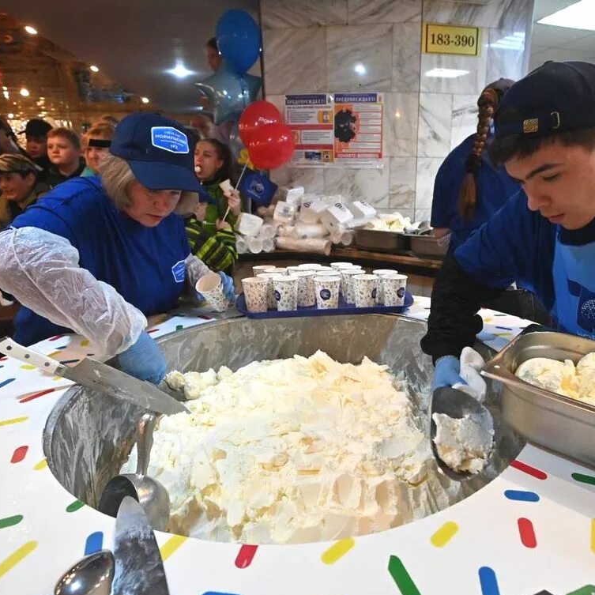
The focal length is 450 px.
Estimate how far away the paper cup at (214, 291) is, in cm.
177.4
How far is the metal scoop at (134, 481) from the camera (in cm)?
93.1
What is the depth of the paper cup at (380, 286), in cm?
178.6
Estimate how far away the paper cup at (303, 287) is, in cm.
179.9
